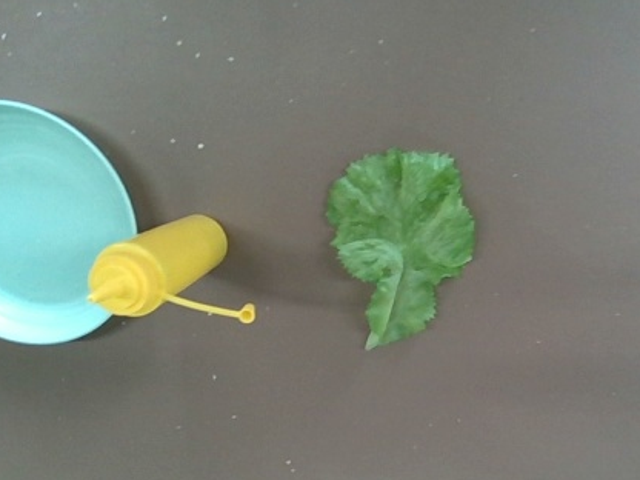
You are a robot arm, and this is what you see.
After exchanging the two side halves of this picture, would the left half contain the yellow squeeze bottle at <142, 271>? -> no
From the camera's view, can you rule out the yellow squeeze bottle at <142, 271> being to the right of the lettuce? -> yes
